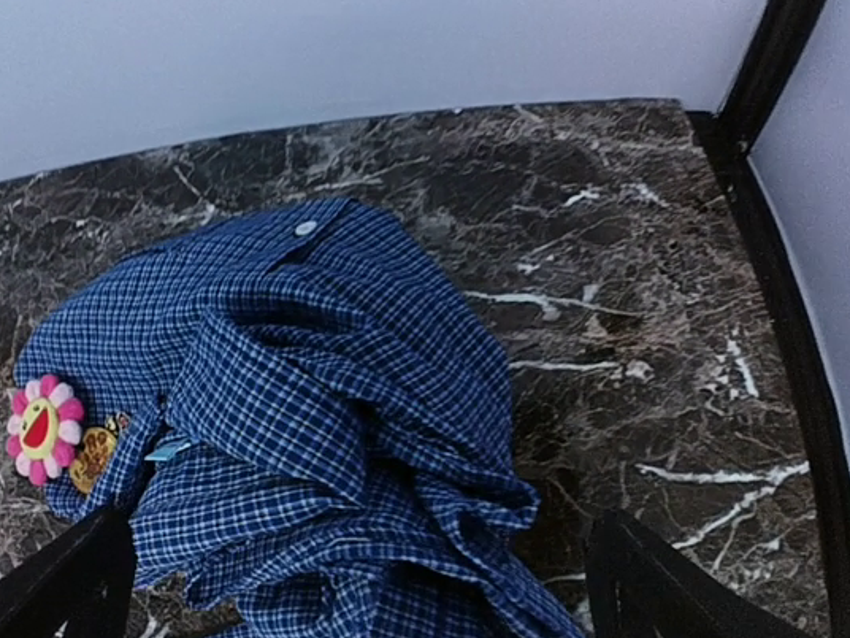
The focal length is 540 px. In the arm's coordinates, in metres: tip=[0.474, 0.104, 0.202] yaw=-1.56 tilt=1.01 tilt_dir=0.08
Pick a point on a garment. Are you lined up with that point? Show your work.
Garment: at (346, 497)
Going straight down, the gripper lands at: (390, 557)
Error right in the image ≈ -0.016 m
Error up in the image ≈ 0.022 m
Image right, in the arm's axes = (cos(yaw), sin(yaw)) = (cos(-1.56), sin(-1.56)) = (0.011, -1.000)
Image up, in the arm's axes = (-sin(yaw), cos(yaw)) = (1.000, 0.011)
Move = error right * image right + error up * image up = -0.016 * (0.011, -1.000) + 0.022 * (1.000, 0.011) = (0.022, 0.016) m
New position = tip + move = (0.474, 0.104) + (0.022, 0.016) = (0.496, 0.120) m
Distance to move = sqrt(0.022^2 + 0.016^2) = 0.027 m
Lined up (within 0.02 m)? 0.027 >= 0.02, so no
